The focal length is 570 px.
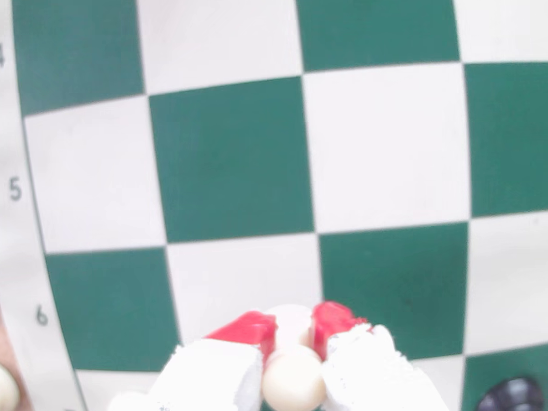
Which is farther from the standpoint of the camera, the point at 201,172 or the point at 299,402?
the point at 201,172

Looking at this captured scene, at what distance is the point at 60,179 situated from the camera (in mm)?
140

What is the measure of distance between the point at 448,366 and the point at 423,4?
9.3 centimetres

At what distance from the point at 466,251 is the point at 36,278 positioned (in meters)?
0.12

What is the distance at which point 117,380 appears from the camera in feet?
0.50

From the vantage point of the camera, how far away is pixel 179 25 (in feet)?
0.42

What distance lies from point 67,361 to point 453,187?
119 mm

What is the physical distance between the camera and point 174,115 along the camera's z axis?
133 mm

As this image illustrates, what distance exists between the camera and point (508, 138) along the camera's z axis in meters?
0.12

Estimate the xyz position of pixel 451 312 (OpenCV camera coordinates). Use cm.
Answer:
(4.5, 2.7, 13.6)

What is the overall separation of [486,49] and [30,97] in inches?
4.59

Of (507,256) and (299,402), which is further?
(507,256)

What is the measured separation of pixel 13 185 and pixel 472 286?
12.6cm

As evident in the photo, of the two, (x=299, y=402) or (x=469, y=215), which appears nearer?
(x=299, y=402)

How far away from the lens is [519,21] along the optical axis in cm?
11.6

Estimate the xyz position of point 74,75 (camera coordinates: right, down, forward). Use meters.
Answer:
(-0.051, -0.033, 0.133)

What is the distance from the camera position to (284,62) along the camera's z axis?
0.13m

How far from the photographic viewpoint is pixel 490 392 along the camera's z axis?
0.452ft

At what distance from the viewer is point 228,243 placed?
139mm

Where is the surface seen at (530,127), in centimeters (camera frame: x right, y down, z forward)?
(6.2, -1.9, 12.2)

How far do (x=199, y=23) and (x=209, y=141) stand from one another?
29mm
